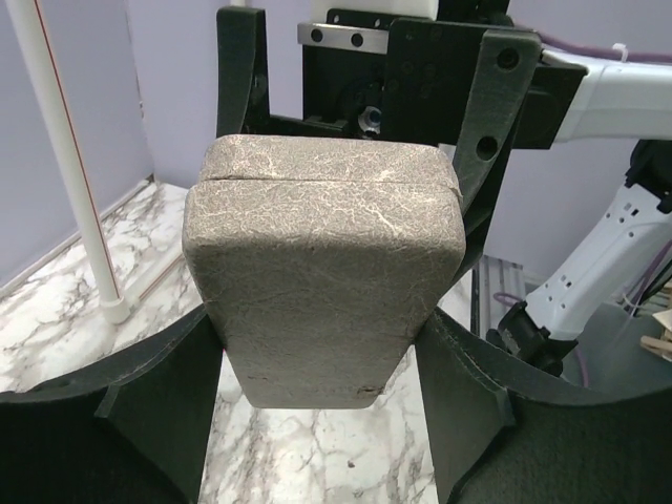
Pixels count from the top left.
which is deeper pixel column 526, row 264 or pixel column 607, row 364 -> Pixel column 526, row 264.
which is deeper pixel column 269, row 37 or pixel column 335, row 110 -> Pixel column 269, row 37.
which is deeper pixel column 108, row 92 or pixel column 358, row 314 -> Pixel column 108, row 92.
